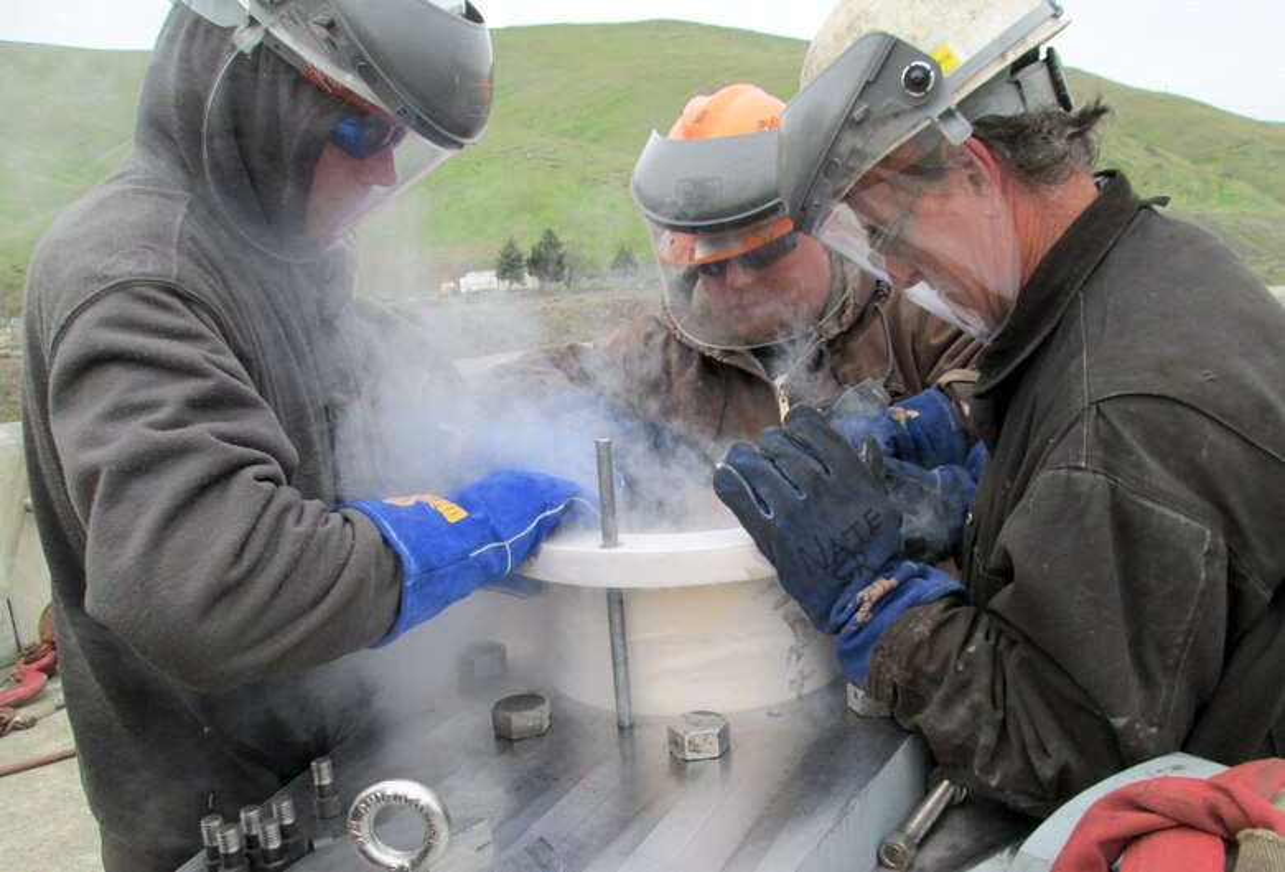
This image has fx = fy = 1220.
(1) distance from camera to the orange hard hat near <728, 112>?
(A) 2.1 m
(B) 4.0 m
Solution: A
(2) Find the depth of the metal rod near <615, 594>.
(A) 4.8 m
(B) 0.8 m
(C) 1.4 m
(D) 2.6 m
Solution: C
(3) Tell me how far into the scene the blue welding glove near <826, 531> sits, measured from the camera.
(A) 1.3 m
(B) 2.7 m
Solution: A
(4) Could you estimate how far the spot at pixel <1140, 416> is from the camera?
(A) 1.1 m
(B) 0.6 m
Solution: A
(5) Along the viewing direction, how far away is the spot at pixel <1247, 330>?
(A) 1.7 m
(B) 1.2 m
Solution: B
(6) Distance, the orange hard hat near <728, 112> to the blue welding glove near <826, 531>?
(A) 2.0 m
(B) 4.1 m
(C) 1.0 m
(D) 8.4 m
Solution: C
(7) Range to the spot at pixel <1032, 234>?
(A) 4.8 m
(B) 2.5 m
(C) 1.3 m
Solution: C
